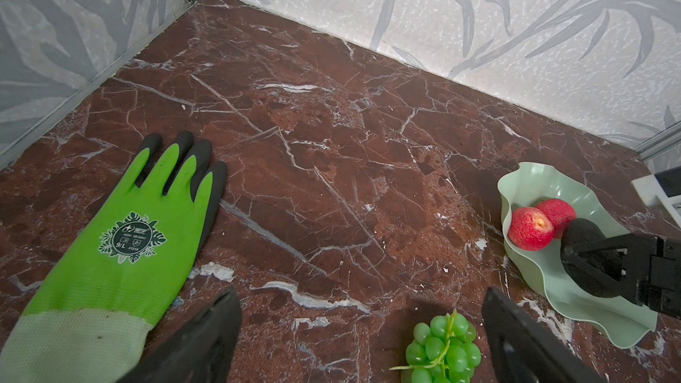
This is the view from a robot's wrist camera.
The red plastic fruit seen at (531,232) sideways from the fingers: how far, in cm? right by 23.6
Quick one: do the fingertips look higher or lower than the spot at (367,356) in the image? higher
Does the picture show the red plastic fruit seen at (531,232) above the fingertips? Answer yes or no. yes
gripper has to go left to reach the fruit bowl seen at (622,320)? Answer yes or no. no
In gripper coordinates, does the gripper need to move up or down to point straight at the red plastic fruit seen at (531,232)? down
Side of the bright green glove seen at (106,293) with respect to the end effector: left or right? left
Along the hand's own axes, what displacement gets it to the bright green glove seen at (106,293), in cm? left by 20.7, down by 9.8, forward by 8.1
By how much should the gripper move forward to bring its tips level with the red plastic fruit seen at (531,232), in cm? 20.2
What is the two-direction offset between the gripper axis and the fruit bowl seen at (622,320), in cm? right by 31.3, down by 20.8
